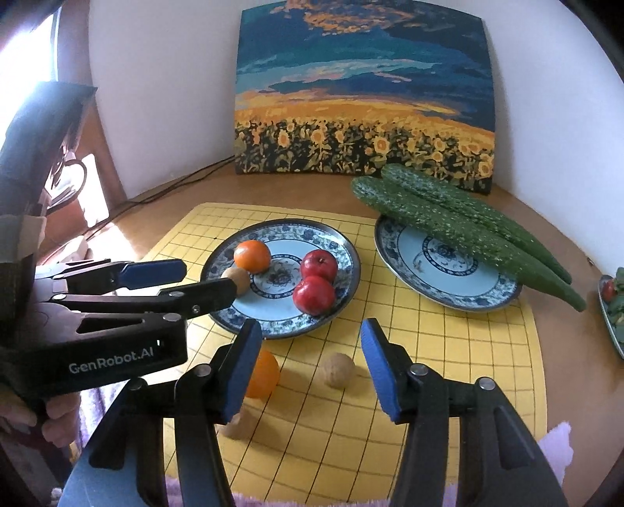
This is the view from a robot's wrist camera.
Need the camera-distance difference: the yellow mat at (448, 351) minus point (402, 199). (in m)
-0.070
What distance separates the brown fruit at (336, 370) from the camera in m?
0.137
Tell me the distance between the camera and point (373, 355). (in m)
0.094
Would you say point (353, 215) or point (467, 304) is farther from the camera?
point (353, 215)
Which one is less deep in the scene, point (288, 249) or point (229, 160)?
point (288, 249)
